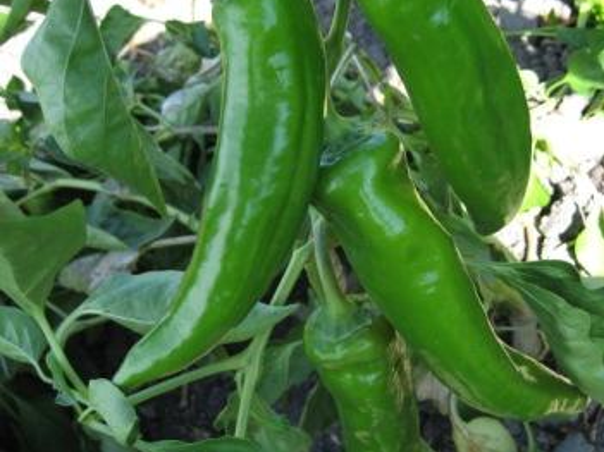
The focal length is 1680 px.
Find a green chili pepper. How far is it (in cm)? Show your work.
Position in the image: (429, 284)
Endpoints: (329, 153), (532, 418)
Size in the image = √((532 - 329)² + (418 - 153)²) = 334 px
Actual size ≈ 13.0 cm
Depth = focal length · actual size / size in the image = 1680 · 13.0 / 334 = 65.4 cm
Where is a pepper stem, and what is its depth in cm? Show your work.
Position in the image: (264, 339)
Endpoints: (236, 437), (307, 243)
Size in the image = √((307 - 236)² + (437 - 243)²) = 207 px
Actual size ≈ 9.5 cm
Depth = focal length · actual size / size in the image = 1680 · 9.5 / 207 = 77.1 cm
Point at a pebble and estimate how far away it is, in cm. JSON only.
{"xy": [572, 451], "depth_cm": 90.0}
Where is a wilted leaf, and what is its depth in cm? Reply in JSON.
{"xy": [587, 329], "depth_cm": 74.6}
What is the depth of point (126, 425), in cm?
67.8
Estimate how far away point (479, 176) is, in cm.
66.6
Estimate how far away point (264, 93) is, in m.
0.61
